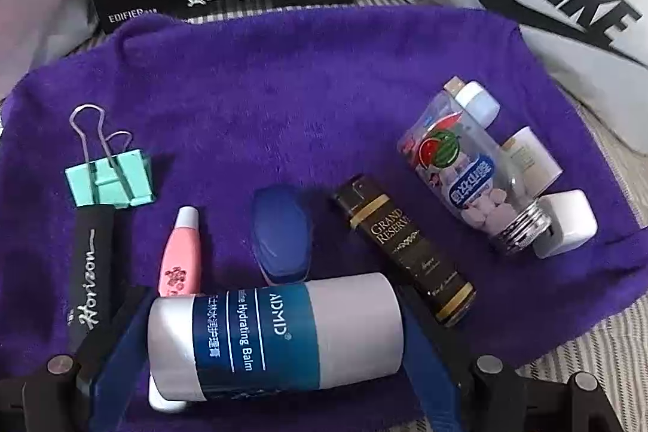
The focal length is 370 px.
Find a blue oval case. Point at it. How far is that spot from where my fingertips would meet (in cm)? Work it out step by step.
Where the fingertips would meet: pixel (273, 290), depth: about 13.1 cm
Blue oval case: pixel (283, 234), depth: about 12.8 cm
Forward = object depth - fingertip depth = 12.8 - 13.1 = -0.3 cm
Right of the fingertips: about 0.3 cm
Down from the fingertips: about -2.1 cm
Distance = sqrt(forward^2 + right^2 + down^2) = sqrt((-0.3)^2 + 0.3^2 + (-2.1)^2) = 2.1 cm
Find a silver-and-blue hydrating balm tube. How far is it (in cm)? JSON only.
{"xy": [274, 338], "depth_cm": 9.4}
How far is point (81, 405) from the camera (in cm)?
6.1
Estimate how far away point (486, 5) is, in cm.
20.7
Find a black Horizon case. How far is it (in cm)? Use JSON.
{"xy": [94, 270], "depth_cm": 14.4}
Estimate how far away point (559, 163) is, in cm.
17.2
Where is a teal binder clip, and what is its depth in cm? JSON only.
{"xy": [112, 177], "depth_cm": 16.5}
